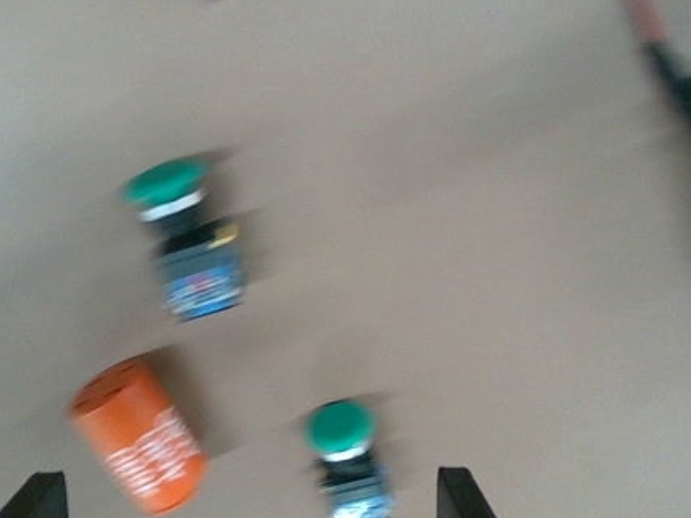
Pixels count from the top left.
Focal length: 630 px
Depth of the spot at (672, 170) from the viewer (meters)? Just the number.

0.357

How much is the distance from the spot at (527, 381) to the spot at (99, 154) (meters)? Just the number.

0.285

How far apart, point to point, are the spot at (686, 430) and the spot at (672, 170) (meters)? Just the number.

0.182

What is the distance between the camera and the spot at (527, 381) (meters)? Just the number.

0.399

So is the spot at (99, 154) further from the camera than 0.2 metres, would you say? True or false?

True.

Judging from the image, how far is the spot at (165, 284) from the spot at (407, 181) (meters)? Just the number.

0.139

